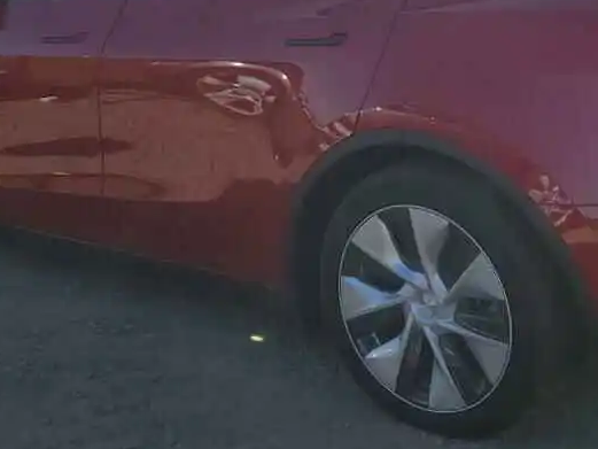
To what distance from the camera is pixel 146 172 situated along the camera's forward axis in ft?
13.0

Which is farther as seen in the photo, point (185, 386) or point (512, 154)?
point (185, 386)

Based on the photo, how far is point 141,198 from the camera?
4.02 meters

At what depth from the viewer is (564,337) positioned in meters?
3.09

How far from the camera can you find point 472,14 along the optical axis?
310 cm

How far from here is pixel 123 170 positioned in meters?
4.04

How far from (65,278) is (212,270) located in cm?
105

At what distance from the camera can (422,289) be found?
3297 millimetres

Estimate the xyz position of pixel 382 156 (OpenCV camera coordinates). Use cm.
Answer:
(23, -18, 334)

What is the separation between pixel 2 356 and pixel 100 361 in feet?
1.07

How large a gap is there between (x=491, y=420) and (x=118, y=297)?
1767 mm

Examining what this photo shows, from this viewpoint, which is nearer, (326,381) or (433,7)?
(433,7)

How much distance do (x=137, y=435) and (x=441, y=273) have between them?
3.19 ft

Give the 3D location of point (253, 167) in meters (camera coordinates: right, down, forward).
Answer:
(-0.14, -0.17, 3.64)

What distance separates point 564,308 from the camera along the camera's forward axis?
308cm

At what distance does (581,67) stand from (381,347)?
1009 millimetres

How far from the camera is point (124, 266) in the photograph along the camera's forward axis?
488 cm

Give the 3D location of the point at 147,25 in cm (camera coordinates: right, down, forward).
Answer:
(-48, -63, 387)

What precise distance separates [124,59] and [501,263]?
1.48m

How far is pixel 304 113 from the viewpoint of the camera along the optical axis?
3436mm

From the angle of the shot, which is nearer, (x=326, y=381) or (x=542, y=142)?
(x=542, y=142)
